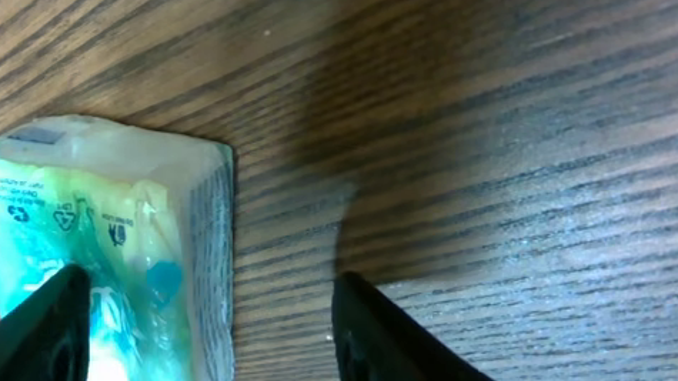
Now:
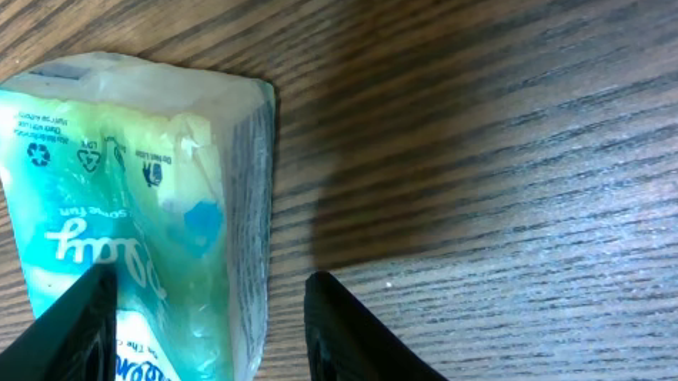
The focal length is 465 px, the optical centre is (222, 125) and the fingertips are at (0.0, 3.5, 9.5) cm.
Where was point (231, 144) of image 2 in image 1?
[189, 206]
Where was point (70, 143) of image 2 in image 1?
[47, 205]
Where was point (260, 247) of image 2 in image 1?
[221, 295]
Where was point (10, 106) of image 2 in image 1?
out of view
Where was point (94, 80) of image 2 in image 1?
[68, 145]
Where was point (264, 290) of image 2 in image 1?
[228, 335]
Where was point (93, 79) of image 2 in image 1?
[66, 144]
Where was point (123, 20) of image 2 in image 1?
[88, 96]
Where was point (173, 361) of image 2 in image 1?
out of view
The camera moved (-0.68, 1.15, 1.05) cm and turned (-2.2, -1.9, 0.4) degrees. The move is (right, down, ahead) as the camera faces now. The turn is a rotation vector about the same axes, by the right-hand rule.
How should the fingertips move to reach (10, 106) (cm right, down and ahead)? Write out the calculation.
In image 1: out of view, so can't triangulate
Estimated depth: about 8.7 cm
Right of the camera = (x - centre x) * depth / focal length = (10 - 222) * 8.7 / 465 = -4.0 cm
Down from the camera = (y - centre y) * depth / focal length = (106 - 125) * 8.7 / 465 = -0.4 cm
Offset = (right, down, depth) - fingertips = (-4.0, -0.4, 8.7) - (0.0, 3.5, 9.5) = (-4.0, -3.9, -0.8) cm
Would the fingertips close on that exact spot? no
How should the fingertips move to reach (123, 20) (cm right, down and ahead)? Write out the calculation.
In image 1: (88, 96)
Lens distortion: small
With the camera's turn undone = (88, 96) rotated by (2.2, 1.9, -0.4) degrees = (104, 79)
Parallax in y = 79 - 20 = 59 px
Pixels from centre = 79 - 125 = -46 px
Depth = (focal length * move down - pixels from centre * move ahead) / parallax = (465 * 1.15 - (-46) * 1.05) / 59 = (534.75 - (-48.3)) / 59 = 583.05 / 59 = 9.9 cm
Right of the camera = (x - centre x) * depth / focal length = (123 - 222) * 9.9 / 465 = -2.1 cm
Down from the camera = (y - centre y) * depth / focal length = (20 - 125) * 9.9 / 465 = -2.2 cm
Offset = (right, down, depth) - fingertips = (-2.1, -2.2, 9.9) - (0.0, 3.5, 9.5) = (-2.1, -5.7, 0.4) cm
Would the fingertips close on that exact spot? no
